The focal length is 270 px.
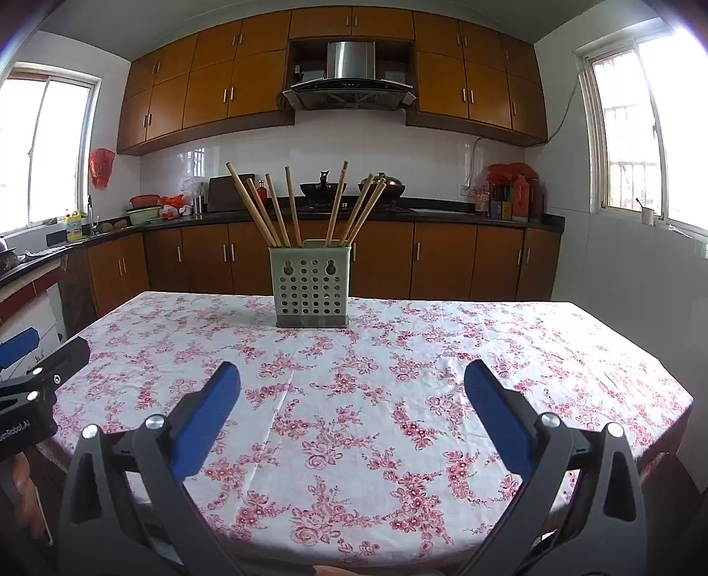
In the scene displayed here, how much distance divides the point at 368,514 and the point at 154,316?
1.795 feet

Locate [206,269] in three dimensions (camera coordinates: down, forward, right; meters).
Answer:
(-0.129, 1.617, -0.967)

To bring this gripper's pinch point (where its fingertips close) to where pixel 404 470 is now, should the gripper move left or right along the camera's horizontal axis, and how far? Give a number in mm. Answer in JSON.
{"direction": "right", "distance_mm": 45}

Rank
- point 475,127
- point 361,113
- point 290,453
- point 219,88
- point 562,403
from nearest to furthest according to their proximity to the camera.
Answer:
point 290,453 → point 562,403 → point 219,88 → point 475,127 → point 361,113

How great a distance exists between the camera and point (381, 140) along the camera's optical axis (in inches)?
74.36

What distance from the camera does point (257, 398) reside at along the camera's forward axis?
11.35 inches

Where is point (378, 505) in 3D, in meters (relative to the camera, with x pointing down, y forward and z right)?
(0.174, 0.168, 0.020)

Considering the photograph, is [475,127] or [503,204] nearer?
[475,127]

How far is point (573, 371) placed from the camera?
1.017ft

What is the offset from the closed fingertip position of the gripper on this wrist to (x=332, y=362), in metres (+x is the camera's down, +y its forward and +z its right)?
(0.065, 0.239, -0.029)

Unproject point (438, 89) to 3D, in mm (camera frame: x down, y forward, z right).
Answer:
(-1371, 1430, 589)

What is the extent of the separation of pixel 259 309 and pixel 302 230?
42.93 inches

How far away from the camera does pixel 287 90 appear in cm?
139.7

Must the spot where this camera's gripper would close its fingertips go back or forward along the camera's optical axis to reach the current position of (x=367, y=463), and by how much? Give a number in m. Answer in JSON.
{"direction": "forward", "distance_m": 0.082}

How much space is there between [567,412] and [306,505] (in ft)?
1.03

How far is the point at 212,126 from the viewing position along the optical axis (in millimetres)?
1586

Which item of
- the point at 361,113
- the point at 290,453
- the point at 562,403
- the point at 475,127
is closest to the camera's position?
the point at 290,453

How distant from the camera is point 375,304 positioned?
1.917 ft

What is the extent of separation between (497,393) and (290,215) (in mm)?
1569

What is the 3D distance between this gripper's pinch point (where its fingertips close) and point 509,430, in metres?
0.08

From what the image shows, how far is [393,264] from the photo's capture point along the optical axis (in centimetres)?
162.0

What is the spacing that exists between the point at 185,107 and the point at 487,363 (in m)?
2.34

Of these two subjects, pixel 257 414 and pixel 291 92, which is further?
pixel 291 92

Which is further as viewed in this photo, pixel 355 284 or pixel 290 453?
pixel 355 284

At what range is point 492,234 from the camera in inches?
61.16

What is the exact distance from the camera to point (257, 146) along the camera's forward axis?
189.1 centimetres

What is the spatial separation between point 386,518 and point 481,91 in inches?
87.78
